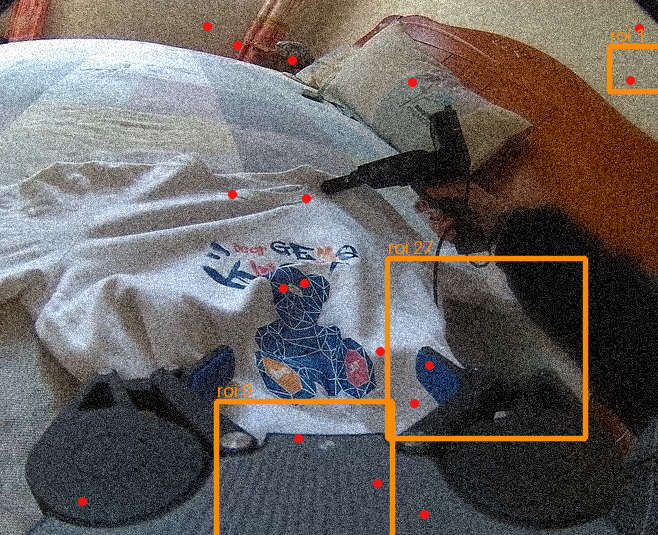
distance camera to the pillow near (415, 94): 76 centimeters.
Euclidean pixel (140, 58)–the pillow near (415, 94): 81 centimeters.
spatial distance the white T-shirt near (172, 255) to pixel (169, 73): 62 centimeters.
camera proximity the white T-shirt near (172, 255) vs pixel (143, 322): Pixel (143, 322).
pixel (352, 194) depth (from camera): 40 centimeters.
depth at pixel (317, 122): 69 centimeters.
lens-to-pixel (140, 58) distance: 57 centimeters.
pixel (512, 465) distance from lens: 5 centimeters.
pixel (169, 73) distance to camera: 54 centimeters.
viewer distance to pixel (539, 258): 30 centimeters.
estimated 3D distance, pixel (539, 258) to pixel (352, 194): 25 centimeters.
